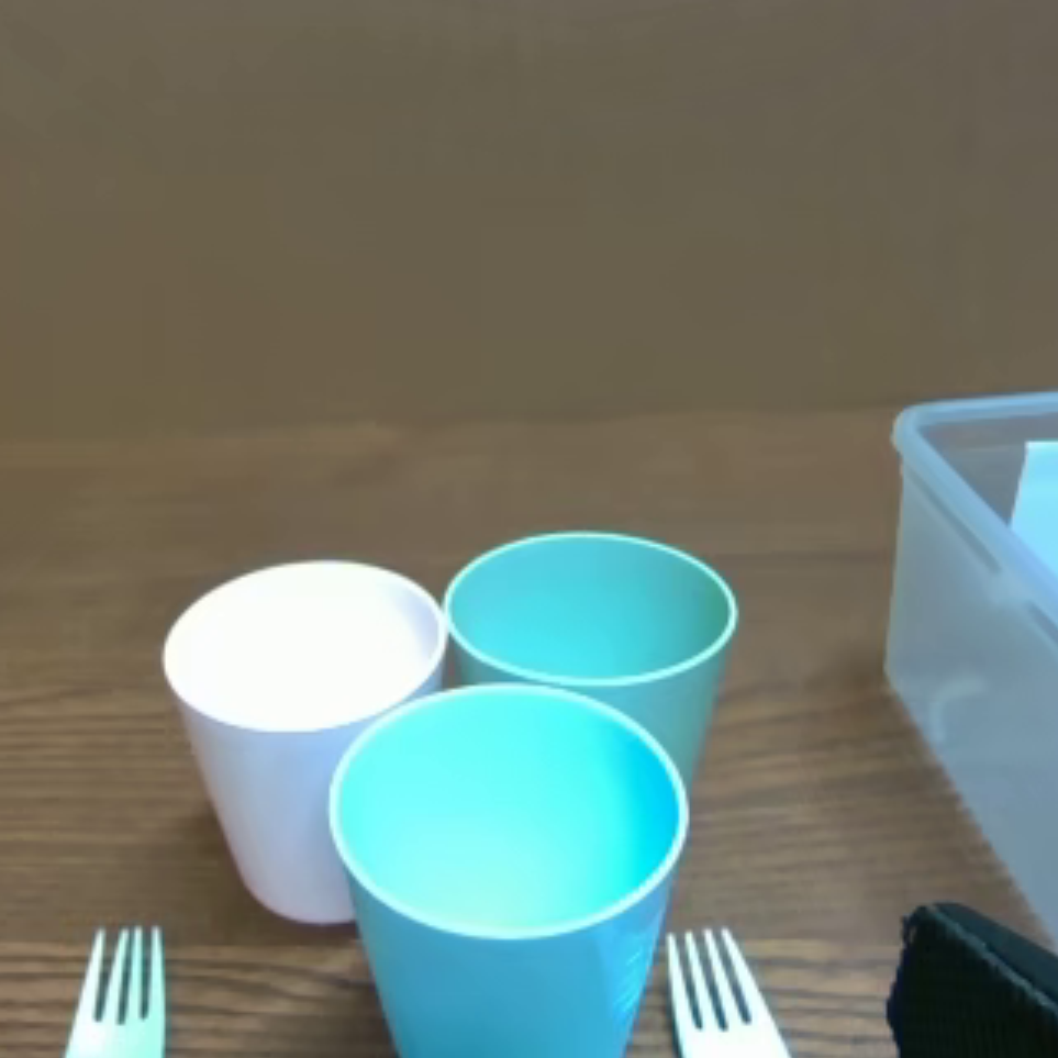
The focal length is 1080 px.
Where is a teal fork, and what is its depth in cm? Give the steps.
Location: (117, 1039)
Edges: (74, 1030), (164, 1052)
Apparent size = √((164 − 74)² + (1052 − 1030)²) = 93 px
Real size ≈ 2.5 cm
Distance from the camera = focal length × real size / apparent size = 1080 × 2.5 / 93 = 29.0 cm
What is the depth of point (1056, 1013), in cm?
7.4
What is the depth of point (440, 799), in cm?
26.6
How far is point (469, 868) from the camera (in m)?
0.28
